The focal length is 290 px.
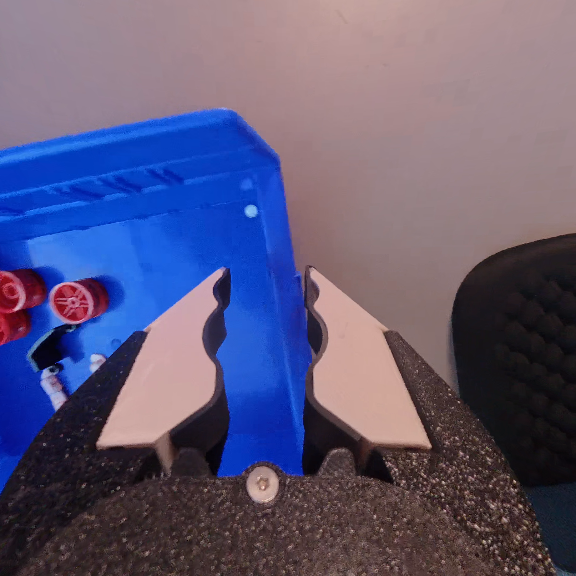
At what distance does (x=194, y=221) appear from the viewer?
20.5cm

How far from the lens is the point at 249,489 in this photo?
0.050 metres

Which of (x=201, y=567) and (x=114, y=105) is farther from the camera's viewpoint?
(x=114, y=105)

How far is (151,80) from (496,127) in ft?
0.743

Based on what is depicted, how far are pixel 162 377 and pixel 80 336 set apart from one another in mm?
198

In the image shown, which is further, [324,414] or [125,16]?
[125,16]

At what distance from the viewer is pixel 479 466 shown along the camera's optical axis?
60 millimetres

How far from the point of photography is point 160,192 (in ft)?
0.531

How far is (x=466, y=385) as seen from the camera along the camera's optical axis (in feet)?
0.724

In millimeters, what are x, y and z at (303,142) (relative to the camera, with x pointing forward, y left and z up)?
(200, -8, 97)

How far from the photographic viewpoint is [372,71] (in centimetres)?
19.3

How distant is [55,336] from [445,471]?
10.01 inches

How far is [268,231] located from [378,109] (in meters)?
0.114

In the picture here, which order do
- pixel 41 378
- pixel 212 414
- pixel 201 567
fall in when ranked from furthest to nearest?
pixel 41 378 → pixel 212 414 → pixel 201 567

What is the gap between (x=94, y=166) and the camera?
118mm

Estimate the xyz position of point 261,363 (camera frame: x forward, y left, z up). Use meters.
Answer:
(0.222, 0.023, -0.060)

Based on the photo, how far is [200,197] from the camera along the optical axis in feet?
0.601
